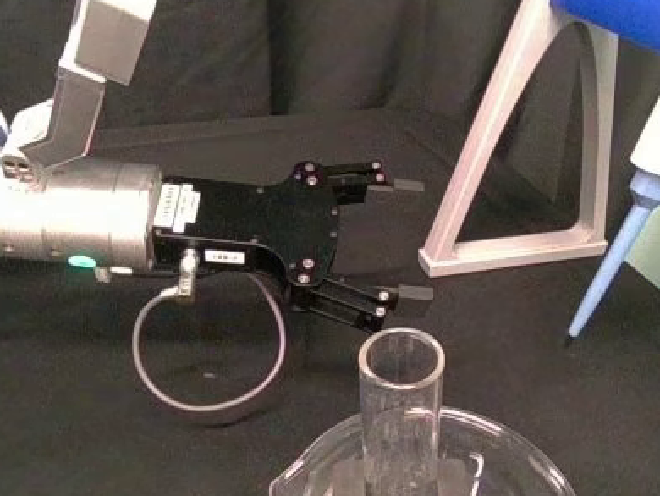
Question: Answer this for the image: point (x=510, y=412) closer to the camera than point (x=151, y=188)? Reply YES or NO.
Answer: NO

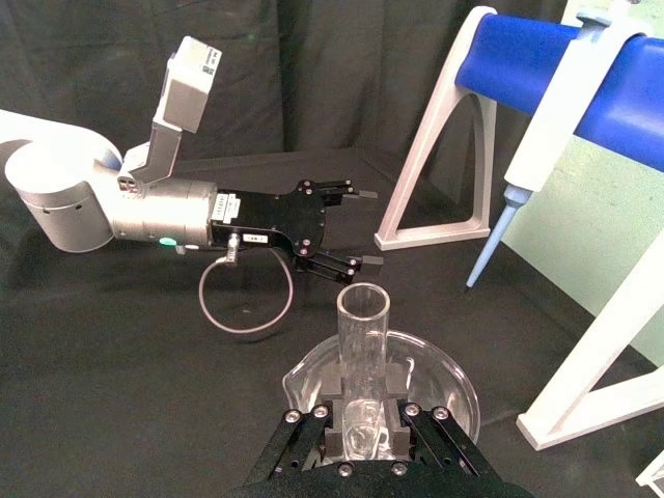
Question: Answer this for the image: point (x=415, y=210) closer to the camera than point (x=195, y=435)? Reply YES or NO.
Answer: NO

